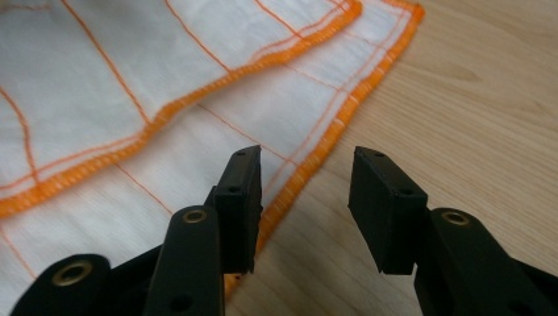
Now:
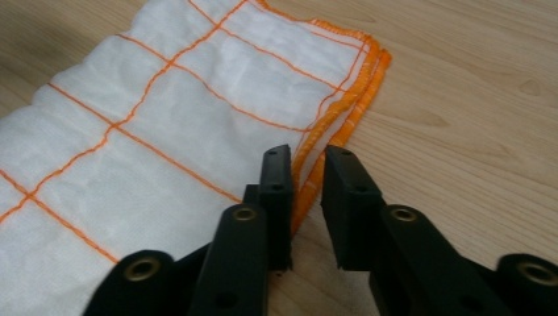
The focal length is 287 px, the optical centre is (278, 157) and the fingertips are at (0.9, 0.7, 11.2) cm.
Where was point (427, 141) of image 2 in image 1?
[457, 93]
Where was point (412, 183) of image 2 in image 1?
[440, 131]
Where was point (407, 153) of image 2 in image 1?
[436, 103]
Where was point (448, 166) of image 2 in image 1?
[478, 118]
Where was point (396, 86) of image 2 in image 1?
[428, 41]
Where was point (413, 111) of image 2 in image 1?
[444, 65]
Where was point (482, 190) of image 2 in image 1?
[513, 142]
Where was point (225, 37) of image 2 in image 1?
out of view
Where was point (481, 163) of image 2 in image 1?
[513, 117]
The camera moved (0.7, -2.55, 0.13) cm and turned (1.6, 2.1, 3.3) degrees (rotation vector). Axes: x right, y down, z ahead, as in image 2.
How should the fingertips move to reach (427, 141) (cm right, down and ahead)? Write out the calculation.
Match in image 1: (457, 93)
Lens distortion: small
With the camera's turn undone = (457, 93) rotated by (-1.6, -2.1, -3.3) degrees = (438, 93)
Disparity in y = 93 − 141 = -48 px
Pixels from centre = 93 − 157 = -64 px
Depth = (focal length × move down − pixels from centre × move ahead) ÷ disparity = (287 × (-2.55) − (-64) × 0.13) ÷ (-48) = (-731.85 − (-8.32)) ÷ (-48) = -723.53 ÷ (-48) = 15.1 cm
Right of the camera = (x − centre x) × depth ÷ focal length = (427 − 278) × 15.1 ÷ 287 = 7.8 cm
Down from the camera = (y − centre y) × depth ÷ focal length = (141 − 157) × 15.1 ÷ 287 = -0.8 cm
Offset = (right, down, depth) − fingertips = (7.8, -0.8, 15.1) − (0.9, 0.7, 11.2) = (6.9, -1.5, 3.9) cm
Between the fingers? no
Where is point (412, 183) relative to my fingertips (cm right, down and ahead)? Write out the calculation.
Match in image 1: (440, 131)
Lens distortion: small
With the camera's turn undone = (440, 131) rotated by (-1.6, -2.1, -3.3) degrees = (425, 131)
Disparity in y = 131 − 183 = -52 px
Pixels from centre = 131 − 157 = -26 px
Depth = (focal length × move down − pixels from centre × move ahead) ÷ disparity = (287 × (-2.55) − (-26) × 0.13) ÷ (-52) = (-731.85 − (-3.38)) ÷ (-52) = -728.47 ÷ (-52) = 14.0 cm
Right of the camera = (x − centre x) × depth ÷ focal length = (412 − 278) × 14.0 ÷ 287 = 6.5 cm
Down from the camera = (y − centre y) × depth ÷ focal length = (183 − 157) × 14.0 ÷ 287 = 1.3 cm
Offset = (right, down, depth) − fingertips = (6.5, 1.3, 14.0) − (0.9, 0.7, 11.2) = (5.6, 0.6, 2.8) cm
Between the fingers? no
